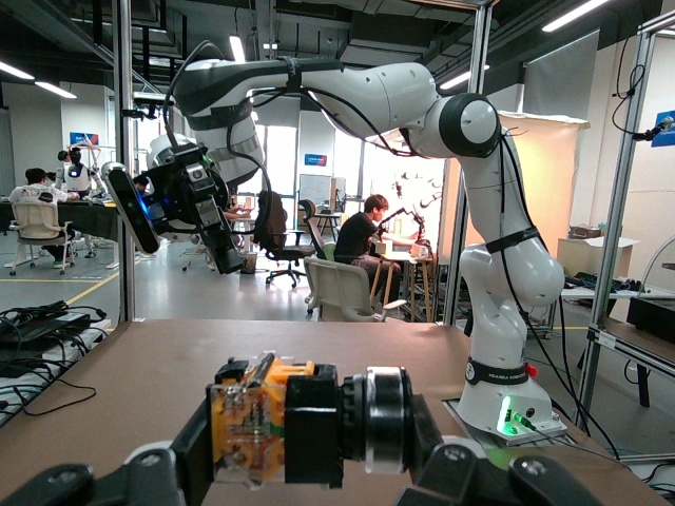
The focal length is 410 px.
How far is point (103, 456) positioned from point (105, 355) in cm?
47.3

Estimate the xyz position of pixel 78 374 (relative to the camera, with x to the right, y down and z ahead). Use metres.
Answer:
(-0.651, 0.291, 1.005)

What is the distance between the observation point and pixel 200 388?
97.9 centimetres

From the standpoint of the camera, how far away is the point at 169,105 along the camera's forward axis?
1.973ft

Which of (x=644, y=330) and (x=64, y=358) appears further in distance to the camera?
(x=644, y=330)

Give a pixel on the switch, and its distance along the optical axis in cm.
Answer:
[307, 421], 12.9 cm

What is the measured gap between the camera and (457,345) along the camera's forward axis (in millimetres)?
1365

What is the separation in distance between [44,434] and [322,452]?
88.9cm

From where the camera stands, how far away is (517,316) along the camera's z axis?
0.831m

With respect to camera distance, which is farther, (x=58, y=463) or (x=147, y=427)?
(x=147, y=427)

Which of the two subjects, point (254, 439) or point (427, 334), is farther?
point (427, 334)

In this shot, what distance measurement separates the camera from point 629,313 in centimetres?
173.0

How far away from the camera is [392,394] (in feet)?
0.454

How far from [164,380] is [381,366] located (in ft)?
1.906

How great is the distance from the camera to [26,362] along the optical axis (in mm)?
1000

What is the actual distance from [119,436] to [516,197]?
86.7cm

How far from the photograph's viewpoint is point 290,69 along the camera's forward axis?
22.56 inches

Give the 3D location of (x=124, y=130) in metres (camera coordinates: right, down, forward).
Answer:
(-0.664, -0.392, 1.247)
